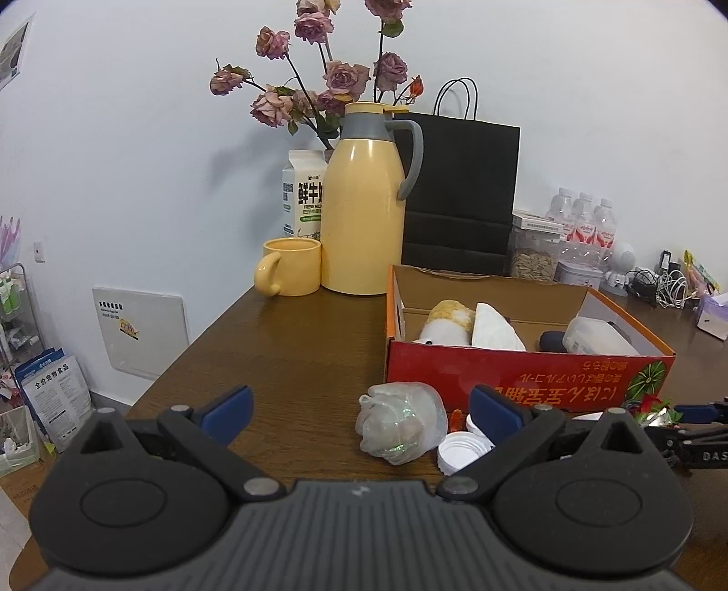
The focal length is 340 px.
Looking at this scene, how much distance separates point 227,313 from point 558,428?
1.489 ft

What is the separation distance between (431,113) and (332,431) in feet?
2.219

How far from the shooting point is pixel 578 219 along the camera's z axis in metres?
0.670

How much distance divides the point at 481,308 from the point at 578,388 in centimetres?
13.3

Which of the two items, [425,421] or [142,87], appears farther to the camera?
[142,87]

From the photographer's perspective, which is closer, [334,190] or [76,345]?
[334,190]

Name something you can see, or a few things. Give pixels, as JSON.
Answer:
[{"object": "crumpled clear plastic bag", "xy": [400, 425]}]

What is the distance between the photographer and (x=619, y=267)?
26.38 inches

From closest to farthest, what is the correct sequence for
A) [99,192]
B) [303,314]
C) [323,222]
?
1. [303,314]
2. [323,222]
3. [99,192]

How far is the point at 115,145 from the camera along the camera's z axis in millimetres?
735

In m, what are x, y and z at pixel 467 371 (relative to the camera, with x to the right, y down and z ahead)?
(0.086, 0.055, 0.266)

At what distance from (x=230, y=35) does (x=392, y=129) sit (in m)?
0.572

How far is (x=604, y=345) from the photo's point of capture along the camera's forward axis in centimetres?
28.5

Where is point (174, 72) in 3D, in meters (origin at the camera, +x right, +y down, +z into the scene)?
(-0.501, -0.620, 0.651)

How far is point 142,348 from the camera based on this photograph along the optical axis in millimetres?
968

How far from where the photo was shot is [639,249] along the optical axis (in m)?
0.693

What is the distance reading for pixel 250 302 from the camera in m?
0.506

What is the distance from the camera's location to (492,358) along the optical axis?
259 mm
